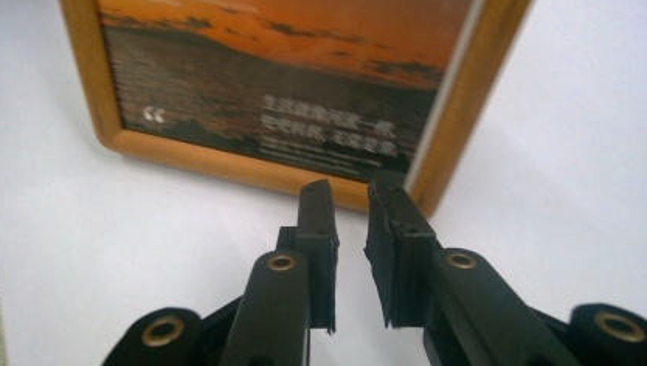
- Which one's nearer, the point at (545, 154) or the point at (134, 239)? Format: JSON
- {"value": "point at (134, 239)"}
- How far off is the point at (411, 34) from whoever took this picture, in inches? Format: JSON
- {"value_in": 4.6}
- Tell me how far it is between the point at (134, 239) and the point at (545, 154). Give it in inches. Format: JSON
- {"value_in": 8.9}
